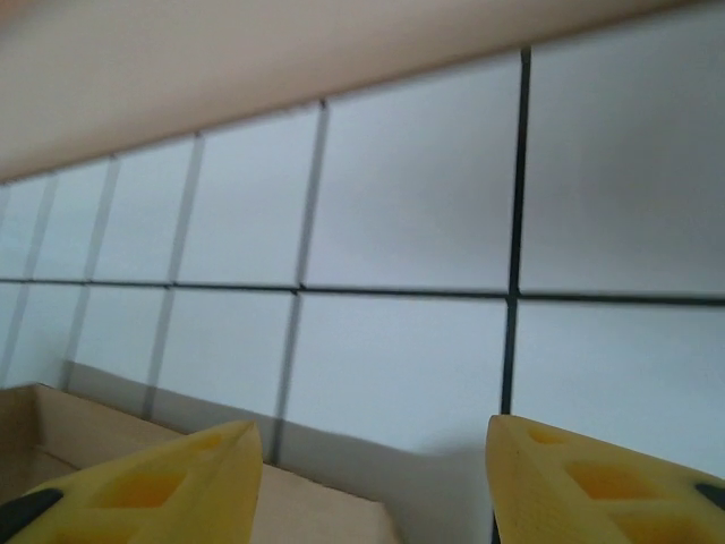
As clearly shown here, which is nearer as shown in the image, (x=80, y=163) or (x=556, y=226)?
(x=556, y=226)

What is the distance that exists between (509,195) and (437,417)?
87 mm

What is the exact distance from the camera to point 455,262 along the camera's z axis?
0.17 m

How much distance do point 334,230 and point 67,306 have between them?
24.2cm

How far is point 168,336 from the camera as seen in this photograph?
0.26m

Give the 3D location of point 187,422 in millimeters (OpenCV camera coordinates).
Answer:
(-92, 77, 235)

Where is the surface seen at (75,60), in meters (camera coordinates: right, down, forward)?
(-0.158, -0.119, 0.244)

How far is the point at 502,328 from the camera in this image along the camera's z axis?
0.522ft

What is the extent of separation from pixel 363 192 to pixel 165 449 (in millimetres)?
149

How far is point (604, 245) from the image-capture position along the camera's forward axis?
0.15 m

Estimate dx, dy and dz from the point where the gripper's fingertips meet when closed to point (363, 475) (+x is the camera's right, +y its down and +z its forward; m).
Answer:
(-0.002, 0.044, 0.082)

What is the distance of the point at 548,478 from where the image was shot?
0.06 m

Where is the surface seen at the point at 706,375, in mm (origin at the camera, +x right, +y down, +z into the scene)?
(98, 28, 126)

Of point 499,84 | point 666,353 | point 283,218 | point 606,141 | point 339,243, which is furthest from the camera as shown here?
point 283,218

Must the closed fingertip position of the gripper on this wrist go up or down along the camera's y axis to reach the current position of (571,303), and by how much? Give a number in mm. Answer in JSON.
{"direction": "up", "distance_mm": 26}

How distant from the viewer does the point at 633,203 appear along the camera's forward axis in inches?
5.71

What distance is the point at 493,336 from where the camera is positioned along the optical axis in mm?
160

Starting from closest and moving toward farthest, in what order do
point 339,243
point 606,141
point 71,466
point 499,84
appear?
point 606,141
point 499,84
point 339,243
point 71,466

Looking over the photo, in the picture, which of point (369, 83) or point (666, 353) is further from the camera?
point (369, 83)

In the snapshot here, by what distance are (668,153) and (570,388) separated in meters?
0.08

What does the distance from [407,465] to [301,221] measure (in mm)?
121

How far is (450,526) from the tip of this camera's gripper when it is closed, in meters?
0.09

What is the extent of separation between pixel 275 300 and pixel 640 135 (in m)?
0.16

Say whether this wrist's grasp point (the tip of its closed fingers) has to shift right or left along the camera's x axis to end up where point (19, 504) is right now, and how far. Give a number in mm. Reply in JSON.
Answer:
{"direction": "left", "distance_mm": 49}

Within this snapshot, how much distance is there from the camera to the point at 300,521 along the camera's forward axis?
0.18 metres

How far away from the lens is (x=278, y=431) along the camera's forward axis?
202 mm

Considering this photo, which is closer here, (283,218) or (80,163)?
(283,218)
